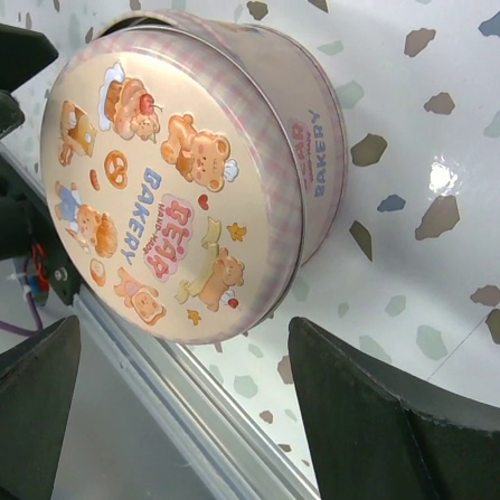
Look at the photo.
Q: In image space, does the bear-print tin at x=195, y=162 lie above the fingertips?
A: Yes.
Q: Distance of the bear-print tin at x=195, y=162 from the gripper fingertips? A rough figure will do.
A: Approximately 2 in.
